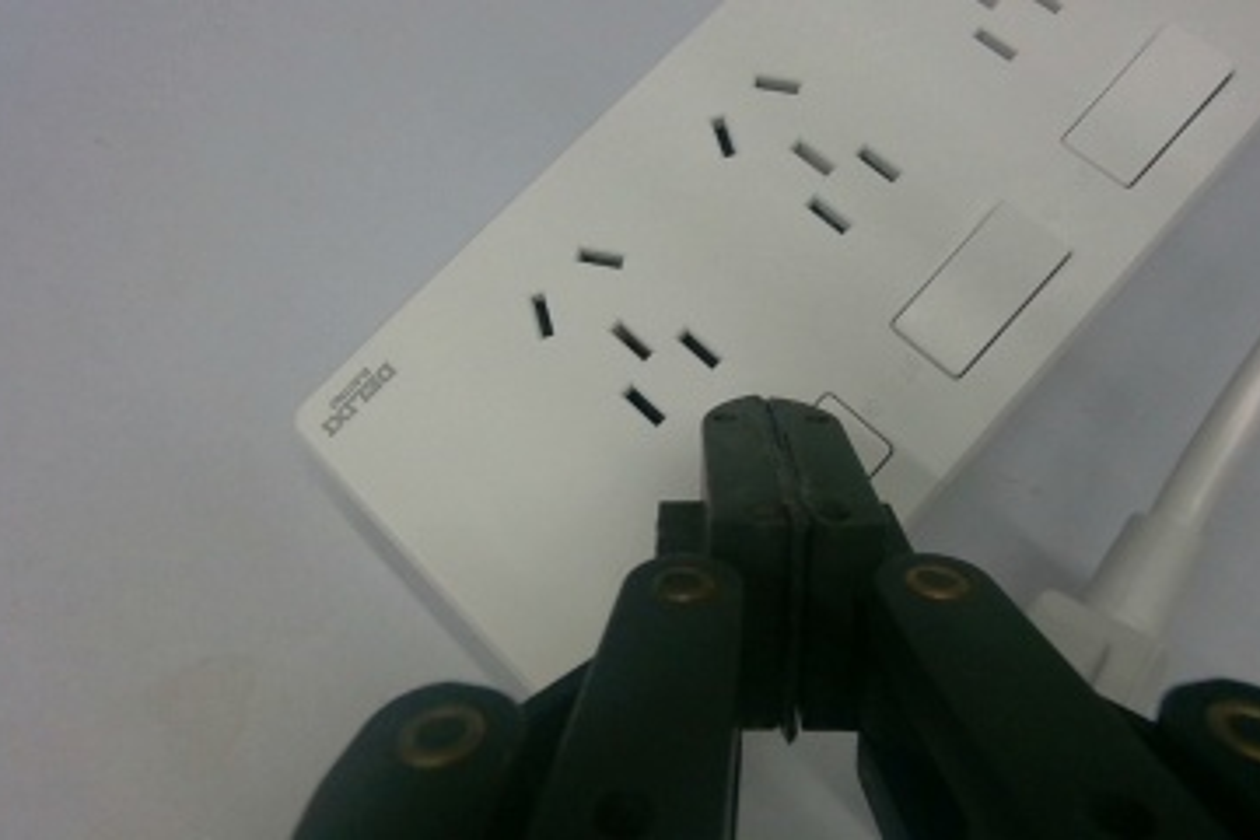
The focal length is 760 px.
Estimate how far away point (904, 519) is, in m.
0.112
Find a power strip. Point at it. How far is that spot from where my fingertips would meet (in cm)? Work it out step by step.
Where the fingertips would meet: at (754, 477), depth ≈ 11.2 cm
Power strip: at (841, 218), depth ≈ 12.5 cm
Forward = object depth - fingertip depth = 12.5 - 11.2 = 1.3 cm
Right of the fingertips ≈ 1.5 cm
Down from the fingertips ≈ -4.2 cm
Straight-line distance = √(forward² + right² + down²) = √(1.3² + 1.5² + (-4.2)²) = 4.6 cm
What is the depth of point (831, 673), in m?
0.077
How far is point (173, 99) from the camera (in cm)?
17.3
